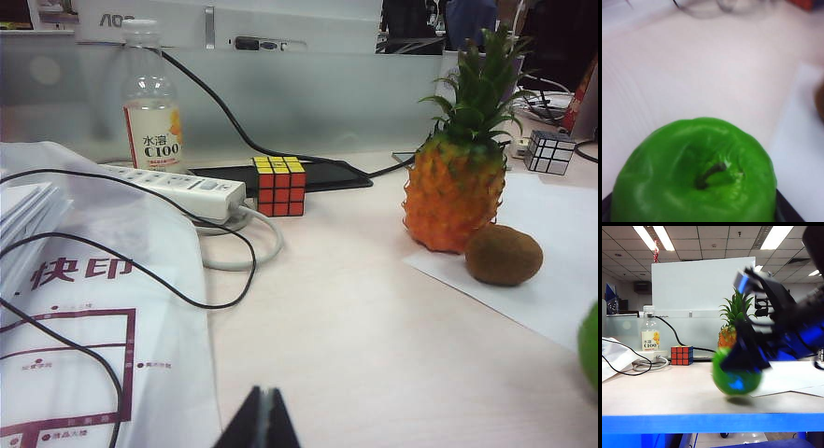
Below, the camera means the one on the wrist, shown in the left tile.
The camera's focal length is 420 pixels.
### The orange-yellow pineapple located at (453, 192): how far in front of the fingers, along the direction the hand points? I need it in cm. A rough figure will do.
32

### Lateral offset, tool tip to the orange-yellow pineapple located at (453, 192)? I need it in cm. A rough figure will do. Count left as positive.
-15

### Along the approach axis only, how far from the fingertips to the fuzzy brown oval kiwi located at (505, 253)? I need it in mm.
271

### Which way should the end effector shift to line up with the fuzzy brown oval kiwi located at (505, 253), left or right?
right

